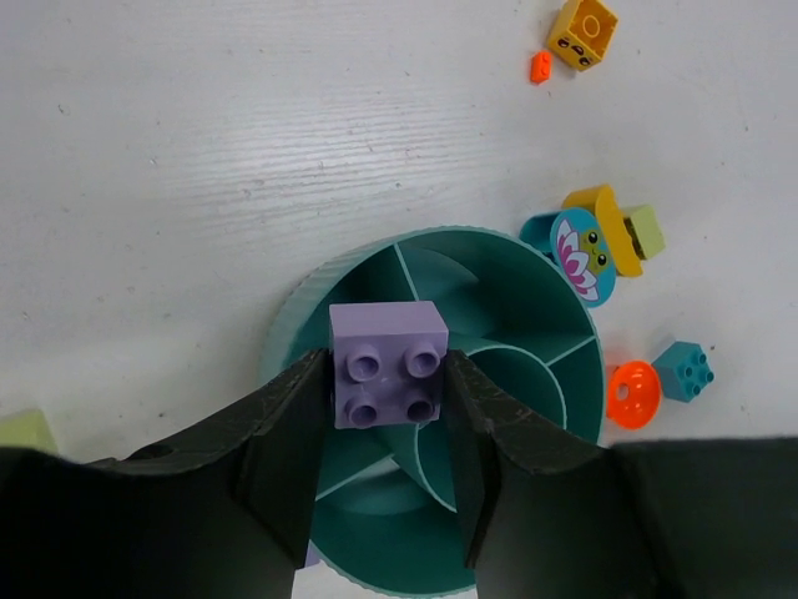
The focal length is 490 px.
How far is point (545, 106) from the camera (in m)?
0.314
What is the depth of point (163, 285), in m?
0.236
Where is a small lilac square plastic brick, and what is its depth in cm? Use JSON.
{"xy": [389, 346], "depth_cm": 13.5}
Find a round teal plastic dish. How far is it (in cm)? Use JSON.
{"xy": [387, 530], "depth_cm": 21.6}
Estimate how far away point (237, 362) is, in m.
0.251
